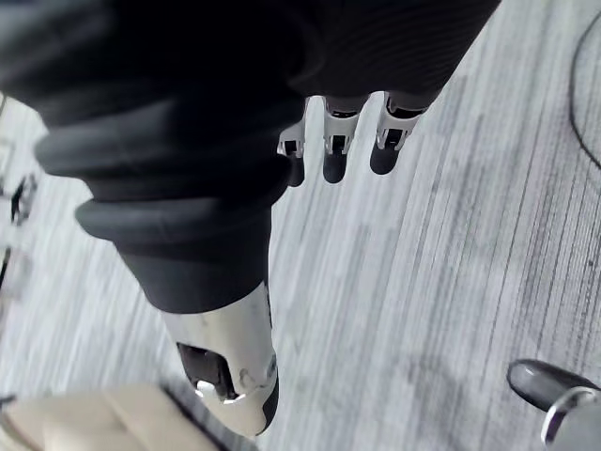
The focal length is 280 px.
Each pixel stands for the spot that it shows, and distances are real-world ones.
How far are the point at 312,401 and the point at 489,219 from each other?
554 millimetres

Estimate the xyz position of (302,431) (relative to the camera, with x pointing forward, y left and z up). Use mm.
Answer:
(672, -21, -463)

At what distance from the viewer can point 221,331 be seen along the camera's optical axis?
7.1 cm

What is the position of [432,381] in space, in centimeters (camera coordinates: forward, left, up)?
(53.6, -26.2, -27.5)

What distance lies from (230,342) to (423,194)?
63.1cm

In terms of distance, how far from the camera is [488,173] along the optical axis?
55.4 centimetres

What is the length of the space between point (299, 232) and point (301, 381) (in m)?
0.383

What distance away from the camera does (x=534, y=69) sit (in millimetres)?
539

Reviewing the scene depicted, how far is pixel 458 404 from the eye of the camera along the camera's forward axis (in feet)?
1.655

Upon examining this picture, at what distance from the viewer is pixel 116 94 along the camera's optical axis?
44mm

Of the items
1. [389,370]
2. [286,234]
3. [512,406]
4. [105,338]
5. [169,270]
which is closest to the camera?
[169,270]

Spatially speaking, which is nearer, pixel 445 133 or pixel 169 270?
pixel 169 270

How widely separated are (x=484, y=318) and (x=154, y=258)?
59.9cm

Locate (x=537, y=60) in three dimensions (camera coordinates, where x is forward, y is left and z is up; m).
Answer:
(0.539, -0.472, 0.341)

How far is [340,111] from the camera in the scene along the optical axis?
0.434 feet

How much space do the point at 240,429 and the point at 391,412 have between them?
597mm

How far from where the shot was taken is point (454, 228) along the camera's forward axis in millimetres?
568

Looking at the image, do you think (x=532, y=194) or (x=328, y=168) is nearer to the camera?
(x=328, y=168)

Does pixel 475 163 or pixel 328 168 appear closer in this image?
pixel 328 168

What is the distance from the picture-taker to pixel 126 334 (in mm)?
1196

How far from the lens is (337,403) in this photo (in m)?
0.636

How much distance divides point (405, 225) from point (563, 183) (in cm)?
26.9

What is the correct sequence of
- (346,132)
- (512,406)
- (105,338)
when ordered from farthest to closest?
(105,338) → (512,406) → (346,132)
